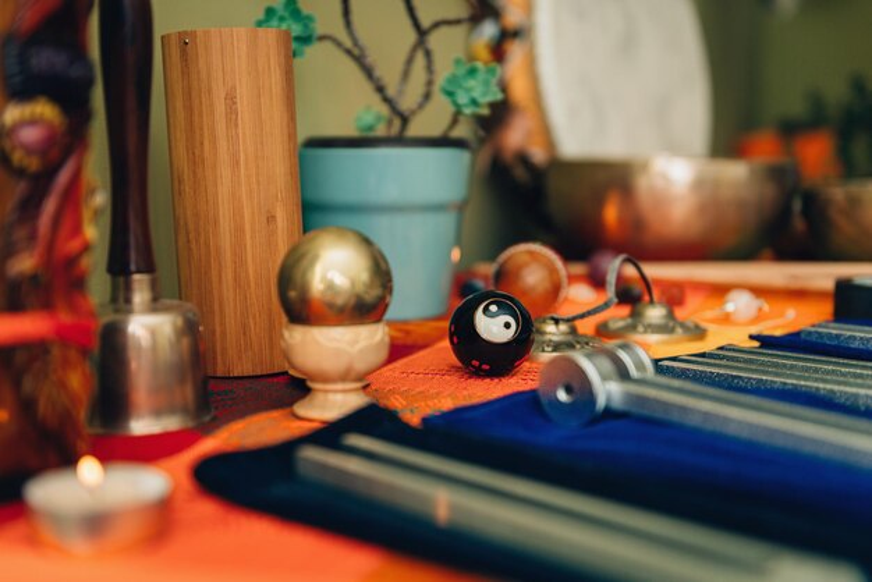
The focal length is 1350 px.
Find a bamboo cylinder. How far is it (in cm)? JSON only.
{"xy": [234, 187], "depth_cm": 58.0}
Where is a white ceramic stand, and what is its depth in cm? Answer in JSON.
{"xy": [333, 365], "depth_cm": 50.5}
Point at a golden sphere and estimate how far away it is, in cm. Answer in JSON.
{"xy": [335, 279], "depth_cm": 49.5}
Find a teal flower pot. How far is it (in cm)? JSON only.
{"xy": [393, 208], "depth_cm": 69.6}
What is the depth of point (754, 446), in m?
0.47
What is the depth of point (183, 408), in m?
0.50
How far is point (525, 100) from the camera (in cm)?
94.4
